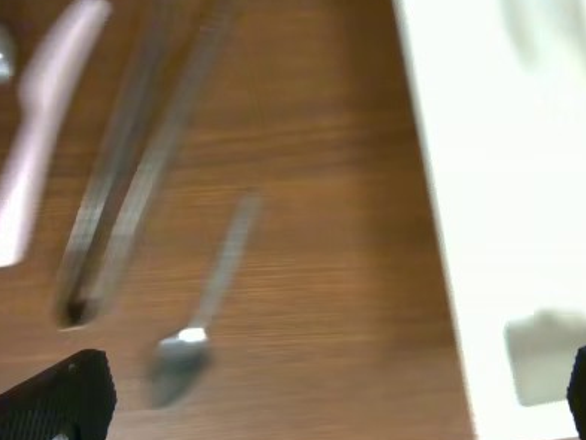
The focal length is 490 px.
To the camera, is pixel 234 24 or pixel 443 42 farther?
pixel 234 24

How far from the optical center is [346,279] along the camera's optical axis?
0.28 m

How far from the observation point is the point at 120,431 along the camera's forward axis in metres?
0.30

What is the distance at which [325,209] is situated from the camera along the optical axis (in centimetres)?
28.6

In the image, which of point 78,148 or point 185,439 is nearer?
point 185,439

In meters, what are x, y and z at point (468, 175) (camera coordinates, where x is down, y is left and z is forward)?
(-0.026, -0.103, 0.274)

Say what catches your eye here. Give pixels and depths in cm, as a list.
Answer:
- white plastic knife (30,127): 31.7 cm
- small metal spoon (209,299): 29.3 cm

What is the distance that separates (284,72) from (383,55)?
6.2 cm

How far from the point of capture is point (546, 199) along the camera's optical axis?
26.6 centimetres

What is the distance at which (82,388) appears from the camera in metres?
0.09

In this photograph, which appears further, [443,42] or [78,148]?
[78,148]

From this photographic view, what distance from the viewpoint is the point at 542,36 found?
0.890 feet

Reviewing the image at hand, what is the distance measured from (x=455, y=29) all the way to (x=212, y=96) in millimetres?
153

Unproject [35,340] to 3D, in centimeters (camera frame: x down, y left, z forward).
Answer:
(7.2, 15.2, 30.7)

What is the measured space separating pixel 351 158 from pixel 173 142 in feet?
0.36

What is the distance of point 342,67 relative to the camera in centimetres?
29.1

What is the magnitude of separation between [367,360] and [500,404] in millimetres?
79

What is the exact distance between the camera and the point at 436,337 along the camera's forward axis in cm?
27.2
